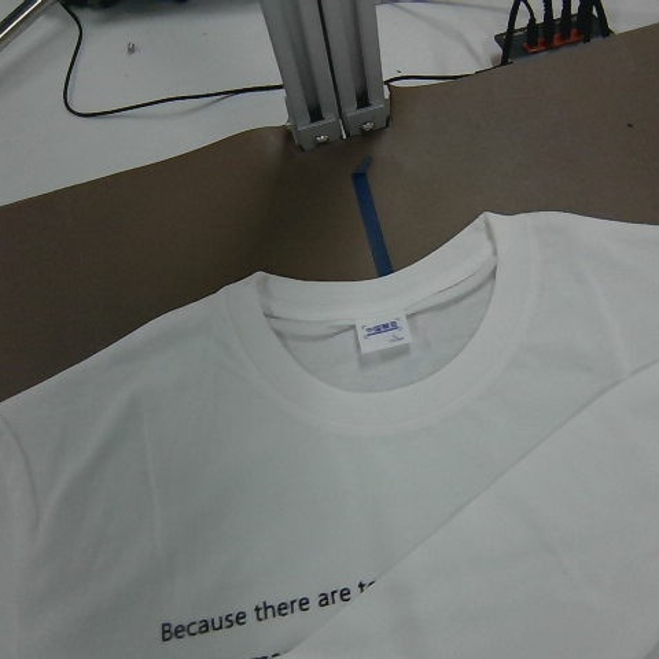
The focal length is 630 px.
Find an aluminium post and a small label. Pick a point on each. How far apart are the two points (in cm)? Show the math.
Aluminium post: pixel (339, 67), depth ≈ 38.5 cm
Small label: pixel (383, 335), depth ≈ 38.3 cm
Offset in the image plane ≈ 16.4 cm
Depth offset = 38.5 - 38.3 = 0.2 cm
Distance = √(offset in the image plane² + depth offset²) = √(16.4² + 0.2²) = 16.4 cm
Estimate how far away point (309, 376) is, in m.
0.38
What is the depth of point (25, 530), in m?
0.36
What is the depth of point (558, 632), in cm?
31.0
